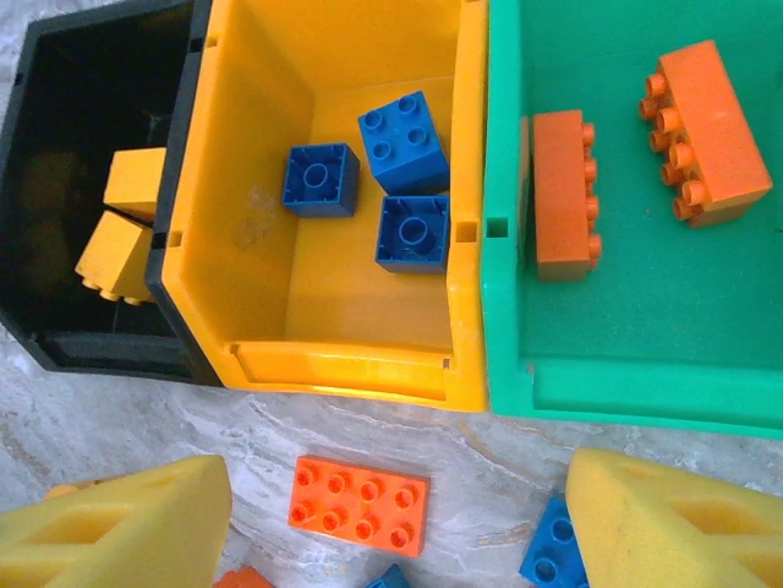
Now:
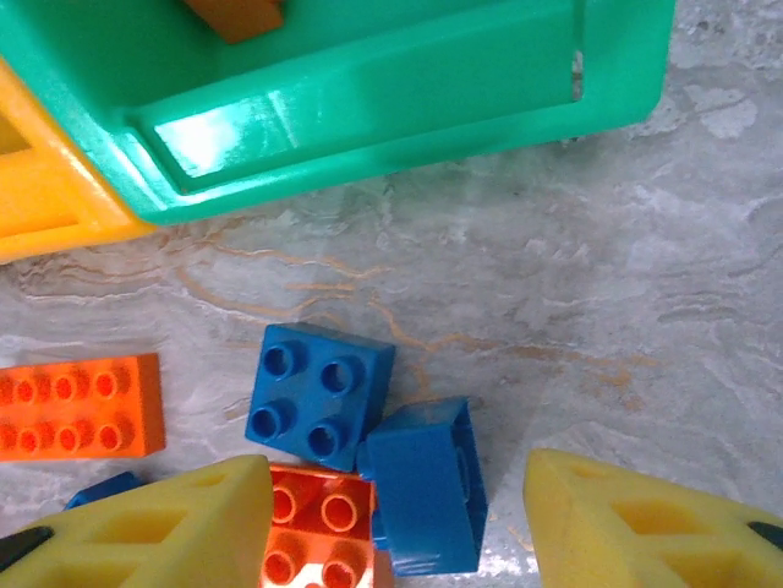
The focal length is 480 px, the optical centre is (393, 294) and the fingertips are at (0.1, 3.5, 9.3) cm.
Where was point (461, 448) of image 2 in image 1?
out of view
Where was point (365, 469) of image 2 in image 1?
out of view
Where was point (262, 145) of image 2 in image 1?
[599, 395]
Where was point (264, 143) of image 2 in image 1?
[602, 394]
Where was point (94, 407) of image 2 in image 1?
[390, 511]
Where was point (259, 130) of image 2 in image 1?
[606, 388]
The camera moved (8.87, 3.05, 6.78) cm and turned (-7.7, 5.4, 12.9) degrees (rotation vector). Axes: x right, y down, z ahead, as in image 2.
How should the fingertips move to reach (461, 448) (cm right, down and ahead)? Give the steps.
Match in image 1: out of view, so can't triangulate
Estimated depth: about 11.0 cm
Right of the camera = (x - centre x) * depth / focal length = (461 - 393) * 11.0 / 480 = 1.6 cm
Down from the camera = (y - centre y) * depth / focal length = (448 - 294) * 11.0 / 480 = 3.5 cm
From the fingertips = (right, down, depth) - fingertips = (1.6, 3.5, 11.0) - (0.1, 3.5, 9.3) = (1.5, 0.0, 1.7) cm
Between the fingers? no
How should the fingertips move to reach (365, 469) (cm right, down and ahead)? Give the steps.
Match in image 1: out of view, so can't triangulate
Estimated depth: about 10.8 cm
Right of the camera = (x - centre x) * depth / focal length = (365 - 393) * 10.8 / 480 = -0.6 cm
Down from the camera = (y - centre y) * depth / focal length = (469 - 294) * 10.8 / 480 = 3.9 cm
From the fingertips = (right, down, depth) - fingertips = (-0.6, 3.9, 10.8) - (0.1, 3.5, 9.3) = (-0.7, 0.4, 1.5) cm
Between the fingers? maybe
